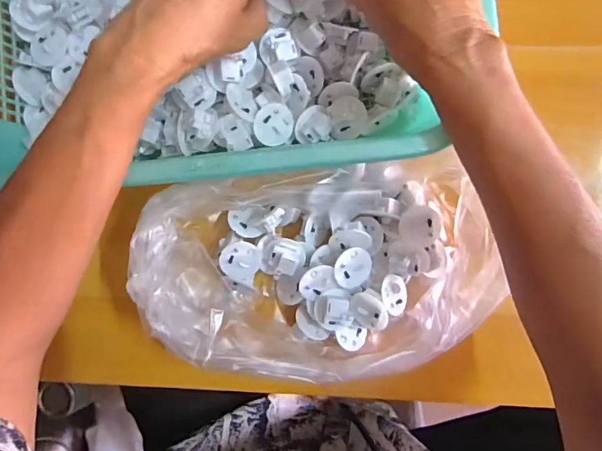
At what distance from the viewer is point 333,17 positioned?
381mm

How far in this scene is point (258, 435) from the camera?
466 mm

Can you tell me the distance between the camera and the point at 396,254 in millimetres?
356

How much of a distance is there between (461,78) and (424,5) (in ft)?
0.162

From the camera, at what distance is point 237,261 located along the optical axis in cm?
37.1

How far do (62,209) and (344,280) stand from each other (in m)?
0.202

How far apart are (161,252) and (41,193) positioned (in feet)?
0.329

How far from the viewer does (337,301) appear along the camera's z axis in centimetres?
35.9

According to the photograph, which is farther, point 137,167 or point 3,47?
point 3,47

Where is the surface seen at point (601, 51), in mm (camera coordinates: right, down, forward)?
(269, -156, 417)

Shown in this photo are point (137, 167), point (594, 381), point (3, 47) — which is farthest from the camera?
point (3, 47)

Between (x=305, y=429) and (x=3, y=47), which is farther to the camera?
(x=305, y=429)

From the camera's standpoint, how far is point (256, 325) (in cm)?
37.9

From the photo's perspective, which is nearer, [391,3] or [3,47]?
[391,3]

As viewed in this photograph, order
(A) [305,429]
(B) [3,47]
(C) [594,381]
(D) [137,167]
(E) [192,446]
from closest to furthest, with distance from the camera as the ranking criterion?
(C) [594,381] → (D) [137,167] → (B) [3,47] → (E) [192,446] → (A) [305,429]

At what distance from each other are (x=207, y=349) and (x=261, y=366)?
4.2cm

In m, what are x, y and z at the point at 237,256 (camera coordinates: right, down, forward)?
(-0.051, 0.024, 0.370)

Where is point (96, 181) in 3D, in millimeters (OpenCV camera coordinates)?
(-123, -27, 279)

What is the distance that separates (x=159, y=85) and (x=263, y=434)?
13.91 inches

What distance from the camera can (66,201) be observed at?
10.76 inches

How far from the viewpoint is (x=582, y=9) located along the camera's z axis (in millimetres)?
414

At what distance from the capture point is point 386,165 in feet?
1.238

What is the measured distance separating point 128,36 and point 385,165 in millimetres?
208
